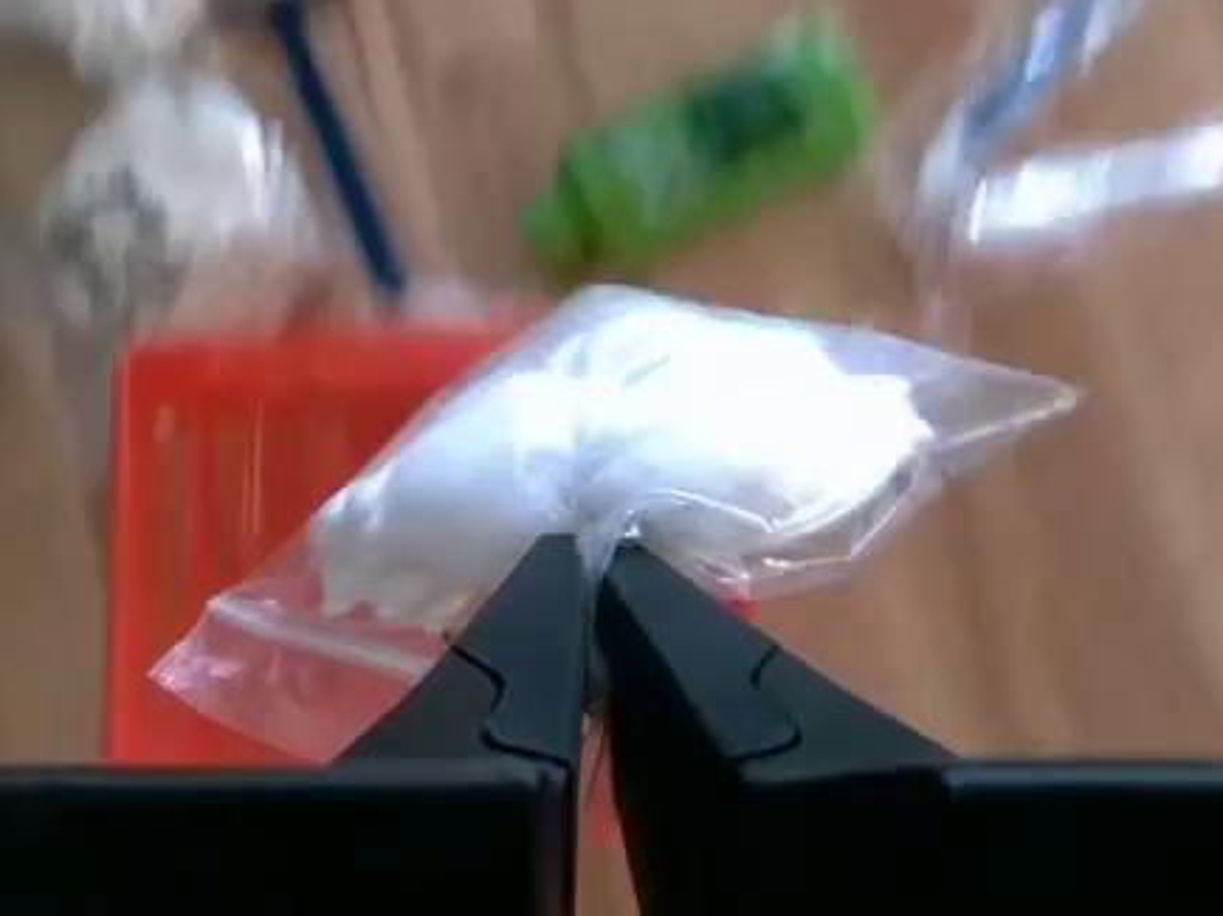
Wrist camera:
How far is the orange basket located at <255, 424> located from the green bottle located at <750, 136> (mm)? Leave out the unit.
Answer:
148
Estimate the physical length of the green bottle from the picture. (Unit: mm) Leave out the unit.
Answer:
94
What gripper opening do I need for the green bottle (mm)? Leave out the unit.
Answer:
37
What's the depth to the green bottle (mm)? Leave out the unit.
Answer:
235
